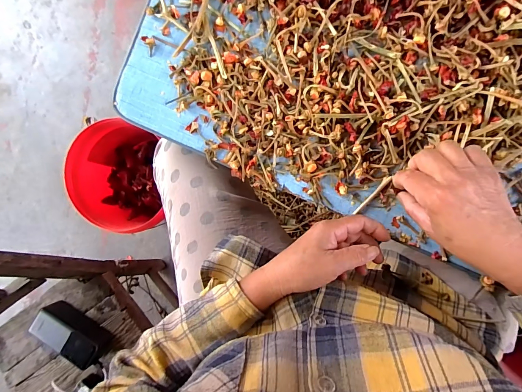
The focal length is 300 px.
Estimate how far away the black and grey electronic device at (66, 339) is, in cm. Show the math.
Edges: (39, 309), (104, 354)
Real size ≈ 14.2 cm
Size in the image = √((104 − 39)² + (354 − 309)²) = 79 px
Depth = focal length × real size ÷ size in the image = 300 × 14.2 ÷ 79 = 53.9 cm
